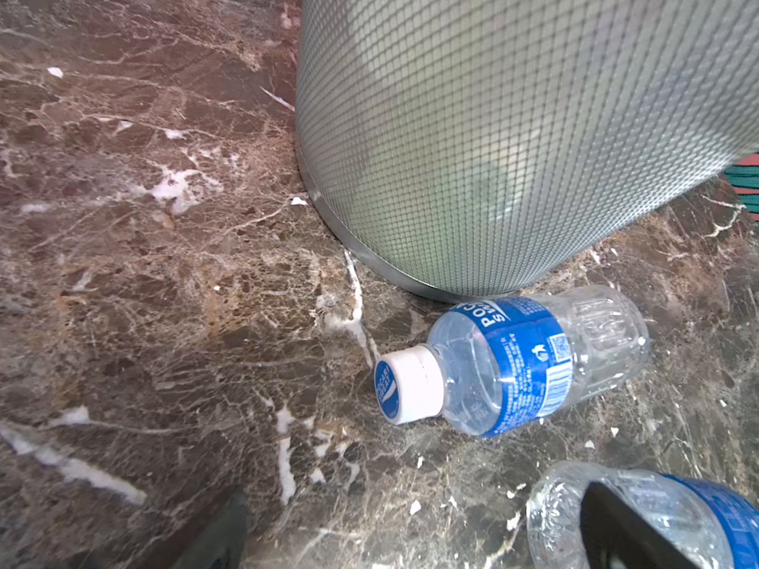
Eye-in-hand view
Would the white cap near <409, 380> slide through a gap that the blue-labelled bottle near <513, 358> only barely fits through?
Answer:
Yes.
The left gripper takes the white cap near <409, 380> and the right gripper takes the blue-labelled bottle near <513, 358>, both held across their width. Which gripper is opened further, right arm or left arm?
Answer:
Right arm.
